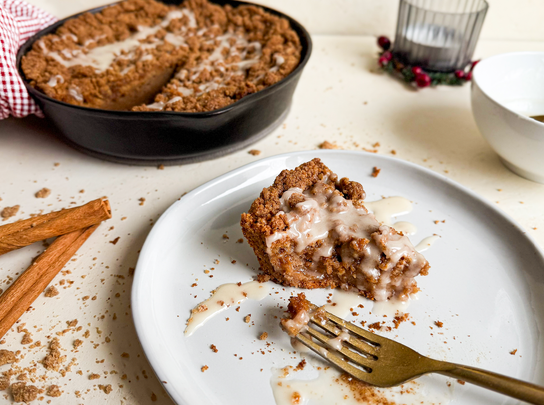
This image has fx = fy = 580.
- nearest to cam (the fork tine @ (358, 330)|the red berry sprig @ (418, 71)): the fork tine
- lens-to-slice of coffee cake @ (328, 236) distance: 30.6cm
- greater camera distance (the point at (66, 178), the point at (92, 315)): the point at (66, 178)
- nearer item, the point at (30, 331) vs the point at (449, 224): the point at (30, 331)
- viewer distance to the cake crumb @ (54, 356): 28.0cm
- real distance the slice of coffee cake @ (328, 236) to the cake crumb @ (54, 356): 14.8cm
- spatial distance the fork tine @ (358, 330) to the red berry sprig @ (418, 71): 27.2cm
